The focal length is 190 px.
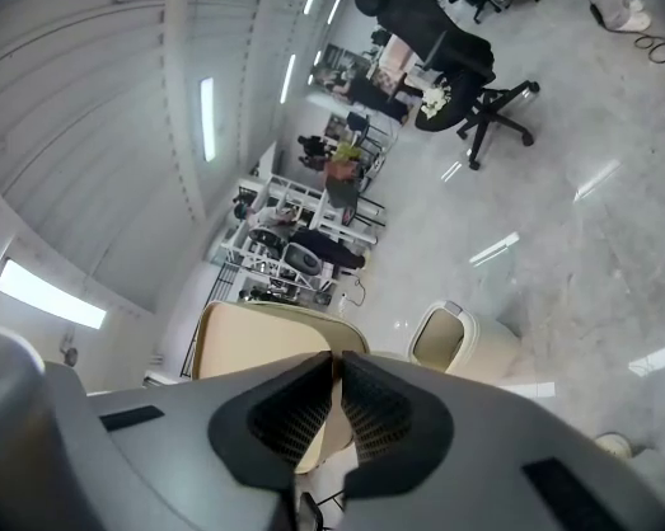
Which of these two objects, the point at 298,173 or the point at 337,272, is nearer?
the point at 337,272

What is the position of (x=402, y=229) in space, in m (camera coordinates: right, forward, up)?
(0.635, 1.663, 0.326)

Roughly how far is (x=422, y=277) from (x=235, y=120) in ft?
12.805

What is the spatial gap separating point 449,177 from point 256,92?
3.808 meters

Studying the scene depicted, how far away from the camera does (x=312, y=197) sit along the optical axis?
11.980 feet

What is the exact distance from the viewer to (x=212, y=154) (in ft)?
7.114

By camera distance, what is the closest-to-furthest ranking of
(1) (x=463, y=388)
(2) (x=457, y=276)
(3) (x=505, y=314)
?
1. (1) (x=463, y=388)
2. (3) (x=505, y=314)
3. (2) (x=457, y=276)

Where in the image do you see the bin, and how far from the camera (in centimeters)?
(469, 343), 42.0 centimeters

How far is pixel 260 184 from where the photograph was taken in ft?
12.114

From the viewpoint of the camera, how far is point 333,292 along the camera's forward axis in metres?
3.181

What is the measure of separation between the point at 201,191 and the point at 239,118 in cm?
157.6

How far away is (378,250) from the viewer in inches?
79.92

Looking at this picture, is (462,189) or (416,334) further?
(462,189)

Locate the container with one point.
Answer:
[257,338]

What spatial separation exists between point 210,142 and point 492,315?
3212mm

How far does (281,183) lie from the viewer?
3.649 m

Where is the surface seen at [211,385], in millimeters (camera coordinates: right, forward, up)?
(-45, 59, -45)

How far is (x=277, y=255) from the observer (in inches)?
81.90

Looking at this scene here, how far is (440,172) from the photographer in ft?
4.241
